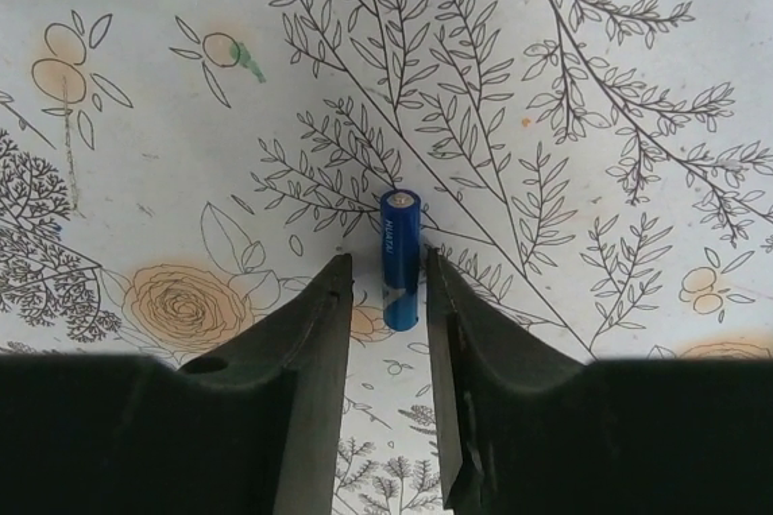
1. Is the fingertip distance to the blue cylindrical battery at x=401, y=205 shorter than 0.47 inches? Answer yes or no.
no
